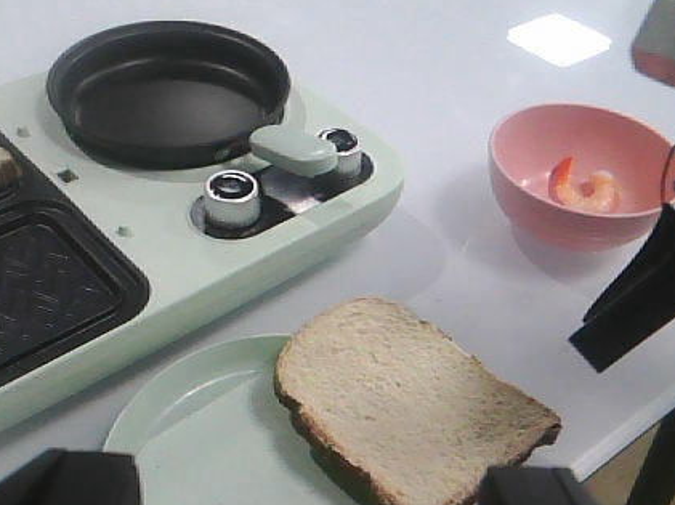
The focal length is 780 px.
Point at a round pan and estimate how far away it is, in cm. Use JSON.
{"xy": [165, 93], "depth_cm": 57.8}
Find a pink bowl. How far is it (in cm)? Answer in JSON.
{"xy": [536, 135], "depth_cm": 59.4}
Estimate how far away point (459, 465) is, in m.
0.396
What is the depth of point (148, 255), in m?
0.453
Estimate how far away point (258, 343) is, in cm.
46.3
